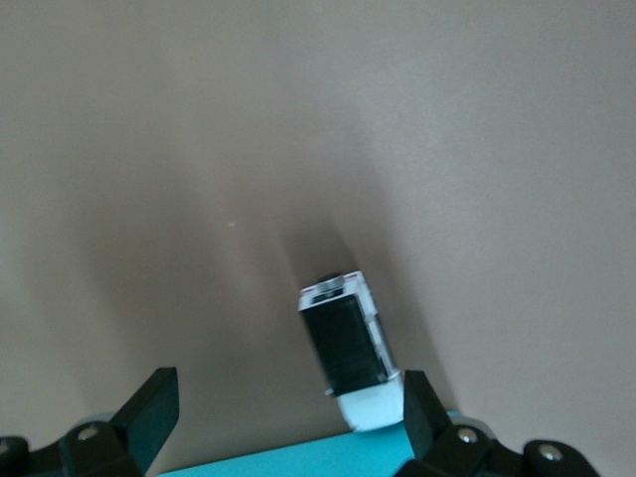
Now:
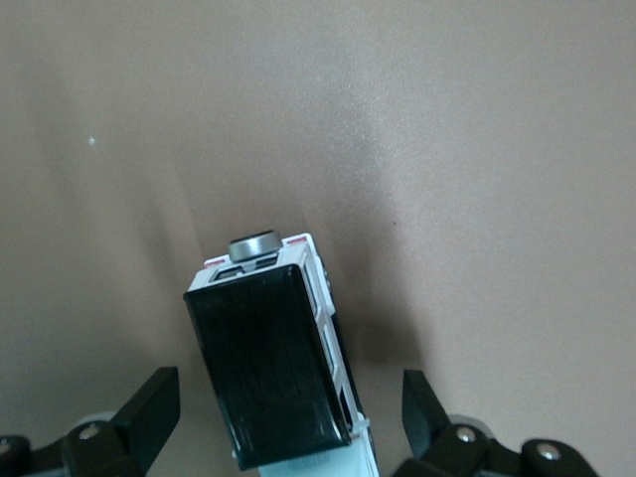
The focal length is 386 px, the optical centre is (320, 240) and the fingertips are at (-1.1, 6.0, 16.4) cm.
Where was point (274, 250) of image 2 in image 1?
[341, 285]
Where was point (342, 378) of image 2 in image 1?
[383, 346]
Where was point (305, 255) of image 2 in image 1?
[358, 286]
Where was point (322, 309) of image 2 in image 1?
[369, 313]
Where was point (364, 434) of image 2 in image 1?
[398, 376]
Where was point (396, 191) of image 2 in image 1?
[403, 231]
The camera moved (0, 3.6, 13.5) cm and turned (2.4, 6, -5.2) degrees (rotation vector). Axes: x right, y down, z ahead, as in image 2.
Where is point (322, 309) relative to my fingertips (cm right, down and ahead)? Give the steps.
Match in image 1: (369, 313)
Lens distortion: small, but the point shifts too little to triangulate reliably
Depth by eye ~ 15.2 cm
Right of the camera = (x - centre x) * depth / focal length = (322 - 320) * 15.2 / 386 = 0.1 cm
Down from the camera = (y - centre y) * depth / focal length = (309 - 240) * 15.2 / 386 = 2.7 cm
Offset = (right, down, depth) - fingertips = (0.1, 2.7, 15.2) - (-1.1, 6.0, 16.4) = (1.2, -3.3, -1.2) cm
If I closed now, would that point be between the fingertips? no
